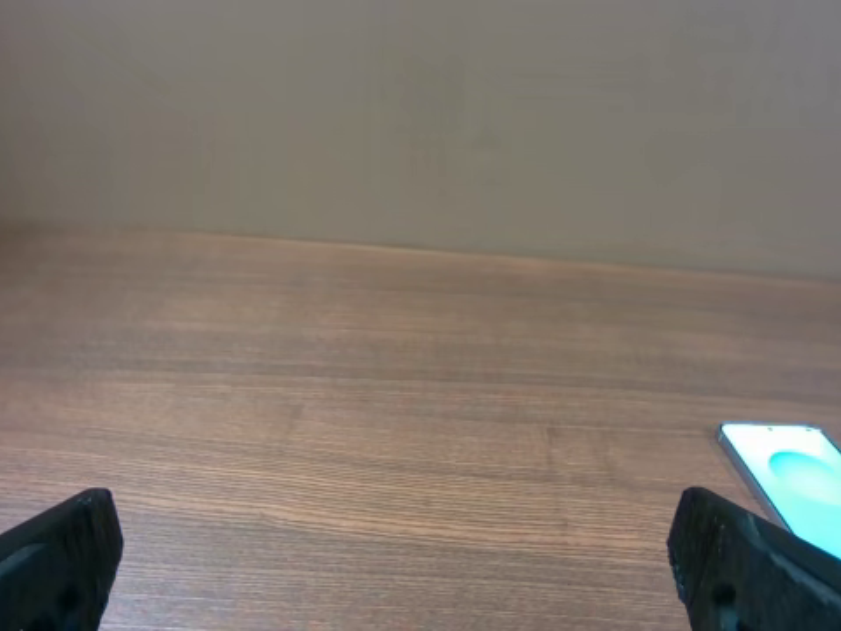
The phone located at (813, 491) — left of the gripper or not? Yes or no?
no

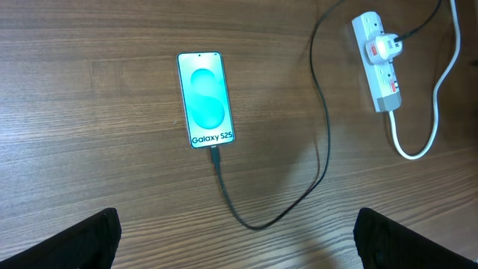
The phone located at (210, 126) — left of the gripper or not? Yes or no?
yes

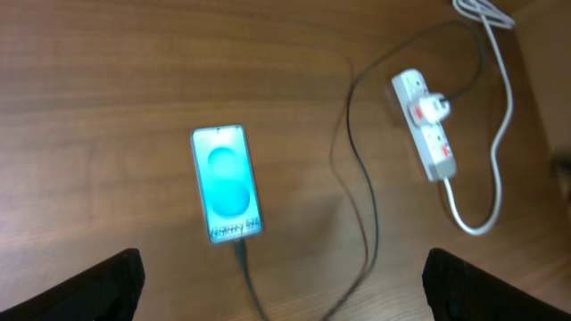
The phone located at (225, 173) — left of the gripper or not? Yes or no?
yes

